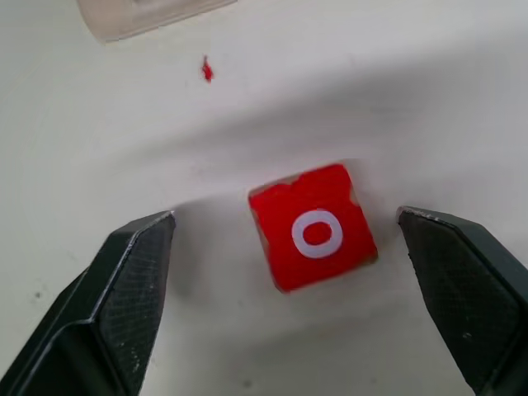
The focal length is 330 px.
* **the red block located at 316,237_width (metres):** 0.032
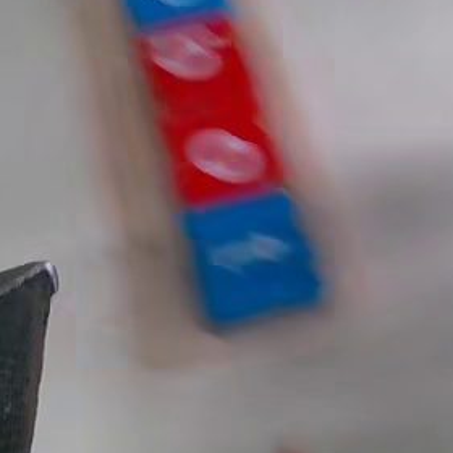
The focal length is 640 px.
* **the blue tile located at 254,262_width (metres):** 0.029
